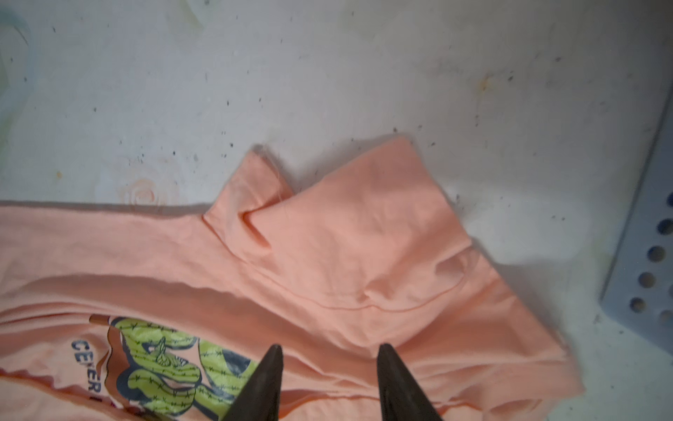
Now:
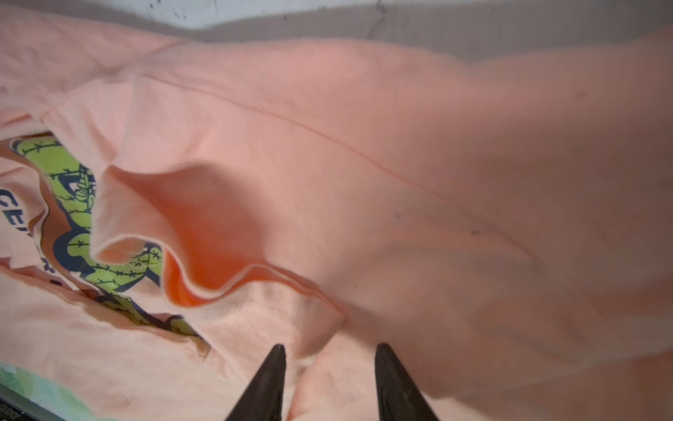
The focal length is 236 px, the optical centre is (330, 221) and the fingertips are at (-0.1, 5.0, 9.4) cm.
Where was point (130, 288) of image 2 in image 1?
[182, 415]
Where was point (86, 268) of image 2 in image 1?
[143, 398]
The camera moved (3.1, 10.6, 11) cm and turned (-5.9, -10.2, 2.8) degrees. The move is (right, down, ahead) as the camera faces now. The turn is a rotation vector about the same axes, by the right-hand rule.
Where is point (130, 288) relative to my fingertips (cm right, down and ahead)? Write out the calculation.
In image 1: (182, 415)
Lens distortion: small
With the camera's turn undone = (182, 415) rotated by (5.9, 10.2, -2.8) degrees = (250, 369)
Shift in x = 250 - 130 = 120 px
Pixels from centre = 250 - 330 = -80 px
Depth = (focal length * move right - pixels from centre * move ahead) / shift = (236 * 3.1 - (-80) * 11) / 120 = (731.6 - (-880)) / 120 = 1611.6 / 120 = 13.4 cm
Right of the camera: about -11.4 cm
Down from the camera: about 3.5 cm
Offset = (right, down, depth) - fingertips = (-11.4, 3.5, 13.4) - (-0.1, 5.0, 9.4) = (-11.3, -1.5, 4.0) cm
Between the fingers? no
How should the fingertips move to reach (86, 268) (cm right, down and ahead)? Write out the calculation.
In image 1: (143, 398)
Lens distortion: small
With the camera's turn undone = (143, 398) rotated by (5.9, 10.2, -2.8) degrees = (219, 353)
Shift in x = 219 - 86 = 133 px
Pixels from centre = 219 - 330 = -111 px
Depth = (focal length * move right - pixels from centre * move ahead) / shift = (236 * 3.1 - (-111) * 11) / 133 = (731.6 - (-1221)) / 133 = 1952.6 / 133 = 14.7 cm
Right of the camera: about -15.2 cm
Down from the camera: about 2.7 cm
Offset = (right, down, depth) - fingertips = (-15.2, 2.7, 14.7) - (-0.1, 5.0, 9.4) = (-15.1, -2.3, 5.3) cm
Between the fingers? no
